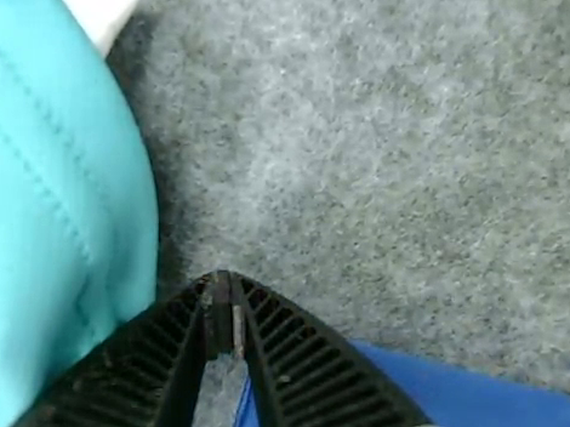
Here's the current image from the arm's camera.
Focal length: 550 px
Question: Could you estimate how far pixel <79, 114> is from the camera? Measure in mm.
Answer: 91 mm

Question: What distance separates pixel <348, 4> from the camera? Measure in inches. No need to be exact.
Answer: 5 in

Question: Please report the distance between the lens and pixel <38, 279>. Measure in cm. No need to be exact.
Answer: 9 cm

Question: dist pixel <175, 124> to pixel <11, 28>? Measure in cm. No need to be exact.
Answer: 4 cm

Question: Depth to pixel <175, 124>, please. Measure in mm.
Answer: 119 mm

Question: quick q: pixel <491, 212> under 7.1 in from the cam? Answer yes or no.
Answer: yes

